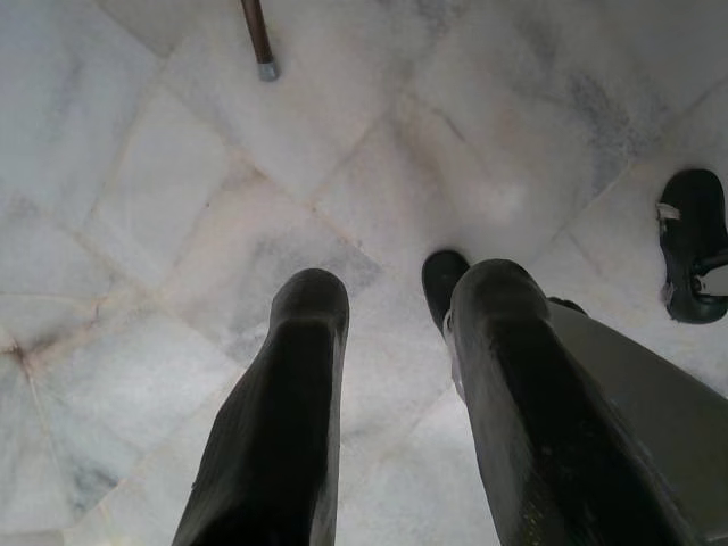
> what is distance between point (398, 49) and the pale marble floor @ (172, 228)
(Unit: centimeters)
37.6 cm
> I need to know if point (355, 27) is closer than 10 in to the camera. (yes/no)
no
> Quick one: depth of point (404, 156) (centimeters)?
58.9 cm
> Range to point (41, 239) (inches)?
25.5 in
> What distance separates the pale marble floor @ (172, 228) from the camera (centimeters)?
62.6 cm
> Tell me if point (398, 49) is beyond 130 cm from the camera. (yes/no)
no
